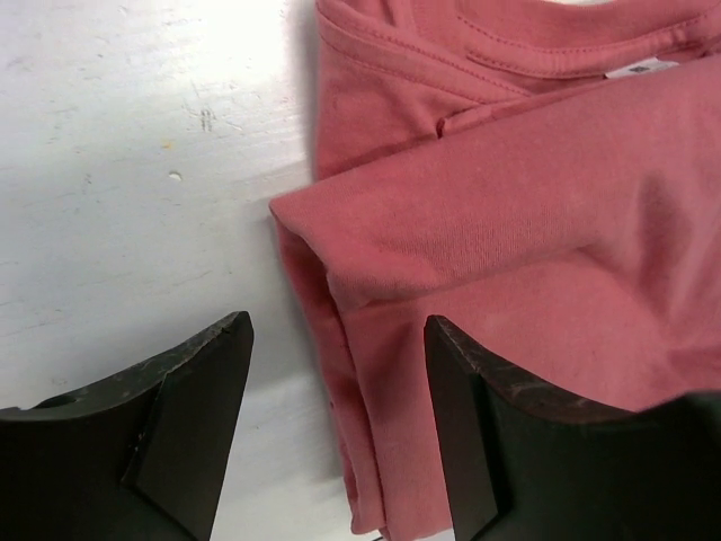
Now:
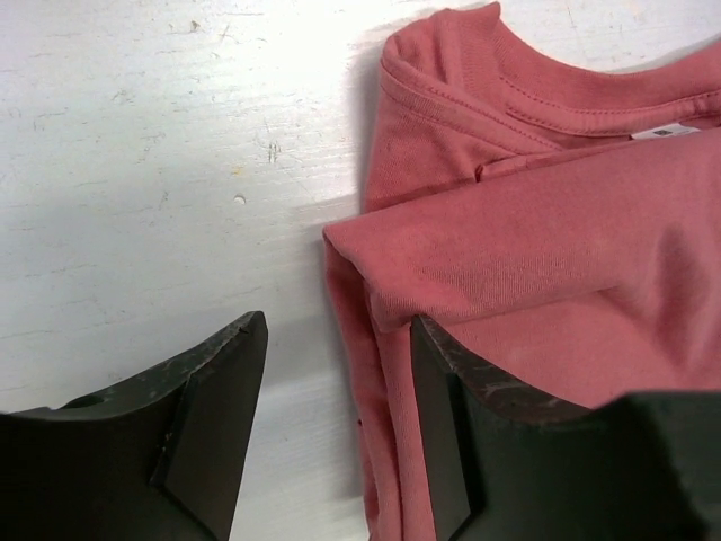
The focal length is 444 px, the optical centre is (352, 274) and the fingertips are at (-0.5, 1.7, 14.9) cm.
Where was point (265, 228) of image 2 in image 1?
[207, 206]
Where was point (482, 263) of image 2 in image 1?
[448, 228]
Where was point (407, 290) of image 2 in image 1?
[366, 264]
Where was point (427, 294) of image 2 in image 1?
[389, 267]
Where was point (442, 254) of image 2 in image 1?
[402, 222]
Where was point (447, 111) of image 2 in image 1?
[396, 57]
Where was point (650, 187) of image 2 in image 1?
[628, 132]
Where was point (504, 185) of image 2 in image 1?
[468, 140]
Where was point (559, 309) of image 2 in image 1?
[534, 270]
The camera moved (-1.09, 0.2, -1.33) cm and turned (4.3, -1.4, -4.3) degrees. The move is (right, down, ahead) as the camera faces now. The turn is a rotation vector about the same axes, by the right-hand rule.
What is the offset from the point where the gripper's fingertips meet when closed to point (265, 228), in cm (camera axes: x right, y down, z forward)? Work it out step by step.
Same point in image 1: (207, 206)
Lens distortion: small
Without the rotation = (207, 206) rotated by (-4.3, 1.4, 4.3) degrees = (224, 230)
Shift in x = 224 - 265 = -41 px
Pixels from centre = 224 - 352 = -128 px
Depth = (focal length * move right - pixels from centre * move ahead) / shift = (444 * (-1.09) - (-128) * (-1.33)) / (-41) = (-483.96 - 170.24) / (-41) = -654.2 / (-41) = 16.0 cm
Right of the camera = (x - centre x) * depth / focal length = (265 - 352) * 16.0 / 444 = -3.1 cm
Down from the camera = (y - centre y) * depth / focal length = (228 - 274) * 16.0 / 444 = -1.7 cm
From the fingertips = (right, down, depth) - fingertips = (-3.1, -1.7, 16.0) - (-0.5, 1.7, 14.9) = (-2.6, -3.4, 1.1) cm
Between the fingers? no
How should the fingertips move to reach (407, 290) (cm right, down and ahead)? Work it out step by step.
Same point in image 1: (366, 264)
Lens distortion: small
Without the rotation = (366, 264) rotated by (-4.3, 1.4, 4.3) degrees = (376, 299)
Shift in x = 376 - 407 = -31 px
Pixels from centre = 376 - 352 = 24 px
Depth = (focal length * move right - pixels from centre * move ahead) / shift = (444 * (-1.09) - 24 * (-1.33)) / (-31) = (-483.96 - (-31.92)) / (-31) = -452.04 / (-31) = 14.6 cm
Right of the camera = (x - centre x) * depth / focal length = (407 - 352) * 14.6 / 444 = 1.8 cm
Down from the camera = (y - centre y) * depth / focal length = (290 - 274) * 14.6 / 444 = 0.5 cm
From the fingertips = (right, down, depth) - fingertips = (1.8, 0.5, 14.6) - (-0.5, 1.7, 14.9) = (2.3, -1.2, -0.3) cm
Between the fingers? maybe
